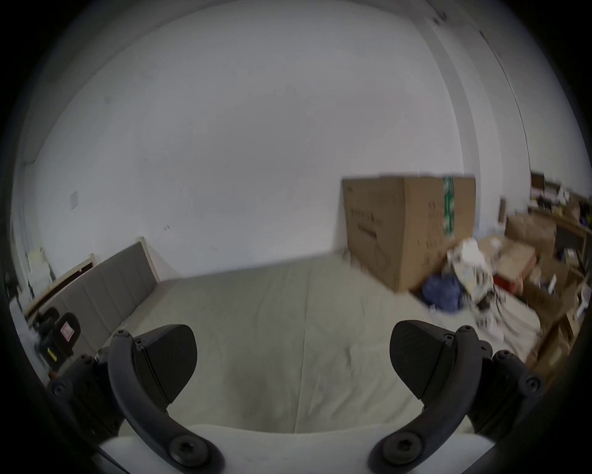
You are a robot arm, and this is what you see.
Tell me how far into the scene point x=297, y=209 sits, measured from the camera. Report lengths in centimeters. 112.2 centimeters
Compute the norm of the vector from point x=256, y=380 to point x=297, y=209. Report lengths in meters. 0.950 meters
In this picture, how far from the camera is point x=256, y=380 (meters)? 0.391 meters
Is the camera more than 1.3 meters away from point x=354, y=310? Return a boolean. false
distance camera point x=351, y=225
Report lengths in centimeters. 107.7 centimeters
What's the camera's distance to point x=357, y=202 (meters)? 0.931 meters
